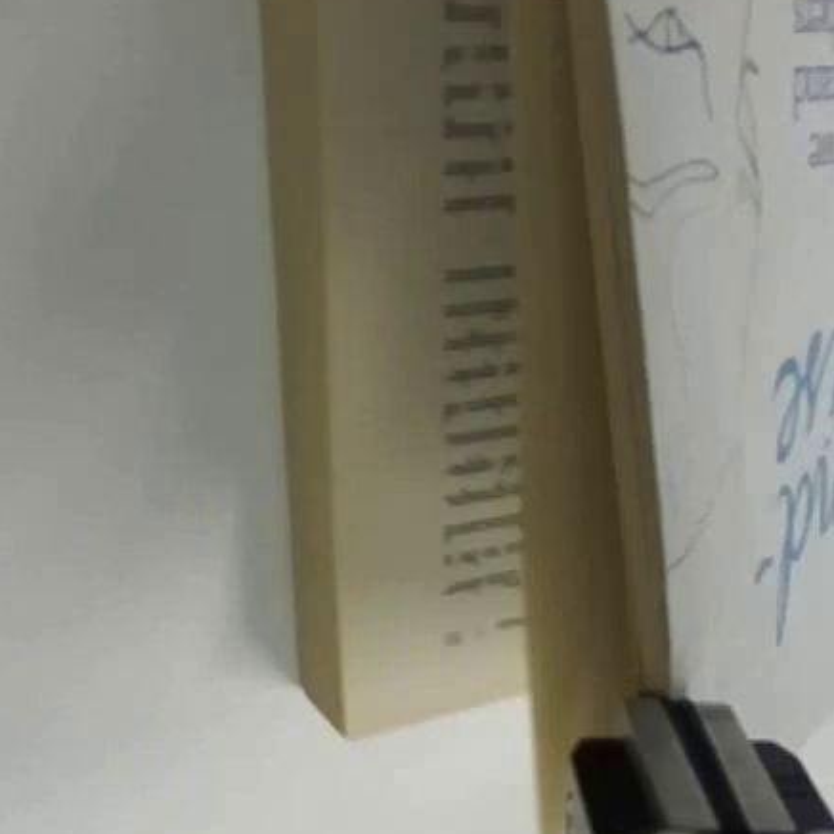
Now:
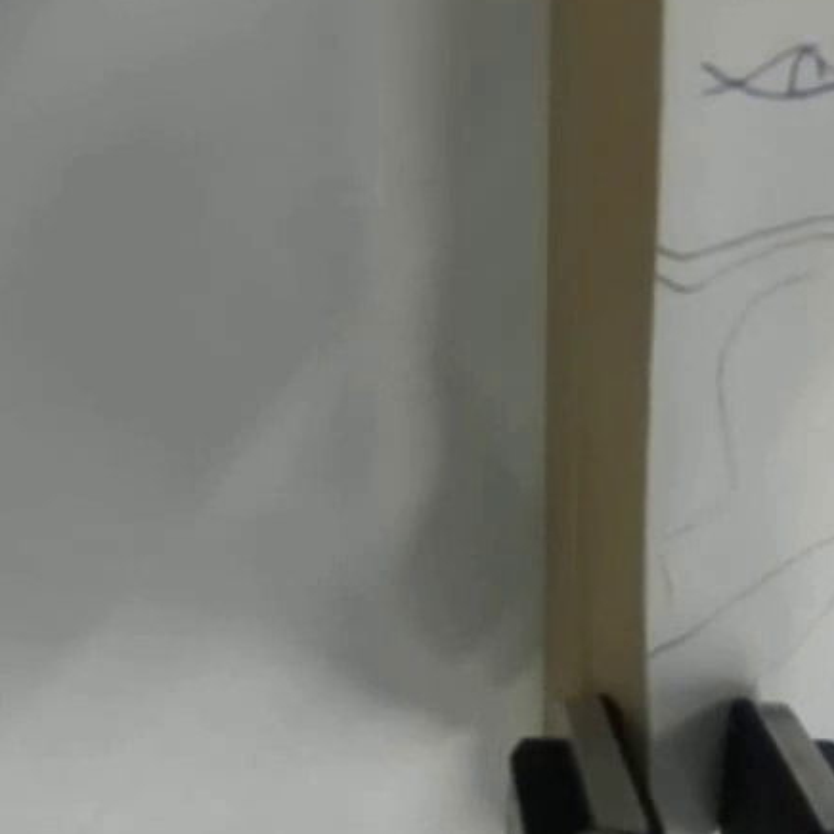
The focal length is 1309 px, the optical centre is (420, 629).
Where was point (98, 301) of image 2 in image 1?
[34, 230]
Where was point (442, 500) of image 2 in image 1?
[295, 382]
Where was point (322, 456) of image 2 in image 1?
[202, 346]
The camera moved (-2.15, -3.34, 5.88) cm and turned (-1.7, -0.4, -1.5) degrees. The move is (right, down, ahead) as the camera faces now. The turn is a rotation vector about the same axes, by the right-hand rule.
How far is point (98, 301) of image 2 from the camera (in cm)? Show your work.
Same point in image 1: (34, 230)
Lens distortion: small
Without the rotation = (34, 230) rotated by (1.7, 0.4, 1.5) degrees = (51, 178)
Shift in y = 178 - 301 = -123 px
Pixels from centre = 178 - 629 = -451 px
Depth = (focal length * move down - pixels from centre * move ahead) / shift = (1309 * (-3.34) - (-451) * 5.88) / (-123) = (-4372.06 - (-2651.88)) / (-123) = -1720.18 / (-123) = 14.0 cm
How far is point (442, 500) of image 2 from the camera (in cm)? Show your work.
Same point in image 1: (295, 382)
Lens distortion: small
Without the rotation = (295, 382) rotated by (1.7, 0.4, 1.5) degrees = (311, 339)
Shift in y = 339 - 500 = -161 px
Pixels from centre = 339 - 629 = -290 px
Depth = (focal length * move down - pixels from centre * move ahead) / shift = (1309 * (-3.34) - (-290) * 5.88) / (-161) = (-4372.06 - (-1705.2)) / (-161) = -2666.86 / (-161) = 16.6 cm
